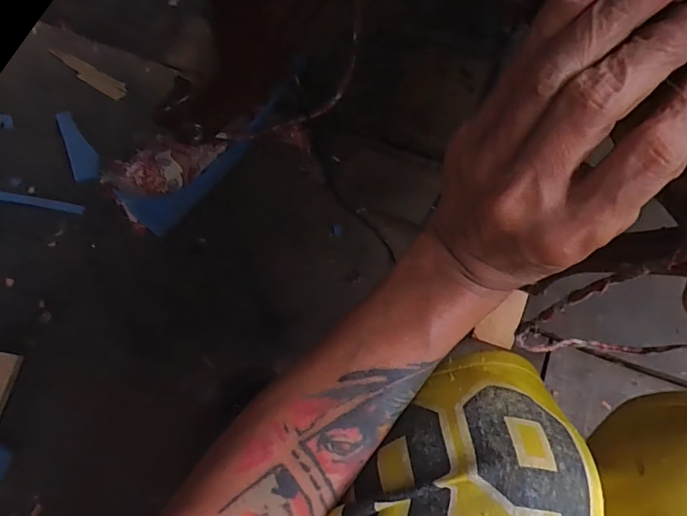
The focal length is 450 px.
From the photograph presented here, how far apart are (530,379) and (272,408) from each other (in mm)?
145

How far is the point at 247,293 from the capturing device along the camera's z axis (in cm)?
67.4

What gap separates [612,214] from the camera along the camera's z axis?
0.541ft

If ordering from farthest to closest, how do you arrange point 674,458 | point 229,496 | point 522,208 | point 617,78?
point 674,458
point 229,496
point 522,208
point 617,78

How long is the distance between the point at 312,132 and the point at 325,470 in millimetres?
639

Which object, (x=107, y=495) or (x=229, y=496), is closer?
(x=229, y=496)

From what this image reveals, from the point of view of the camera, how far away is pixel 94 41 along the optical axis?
0.827 meters

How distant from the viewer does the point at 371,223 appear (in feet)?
2.527

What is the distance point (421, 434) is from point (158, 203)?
582mm

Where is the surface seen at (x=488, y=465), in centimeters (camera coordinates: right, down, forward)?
(6.6, 9.5, 20.5)

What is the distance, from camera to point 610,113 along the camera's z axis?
0.500 ft

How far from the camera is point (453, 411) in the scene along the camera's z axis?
0.750 feet

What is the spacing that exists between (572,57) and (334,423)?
191mm

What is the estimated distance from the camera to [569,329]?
71.5 centimetres

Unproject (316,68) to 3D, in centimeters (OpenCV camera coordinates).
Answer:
(-6.0, -41.7, 98.8)

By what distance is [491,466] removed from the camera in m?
0.204

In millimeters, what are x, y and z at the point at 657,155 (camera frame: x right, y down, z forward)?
(107, -35, 153)

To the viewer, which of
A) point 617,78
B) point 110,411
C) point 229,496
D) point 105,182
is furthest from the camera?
point 105,182

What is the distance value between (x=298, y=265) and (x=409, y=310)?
485 millimetres

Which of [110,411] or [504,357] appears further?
[110,411]

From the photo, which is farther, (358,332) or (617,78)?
(358,332)

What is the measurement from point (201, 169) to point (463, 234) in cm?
57.9

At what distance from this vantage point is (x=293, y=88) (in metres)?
0.820
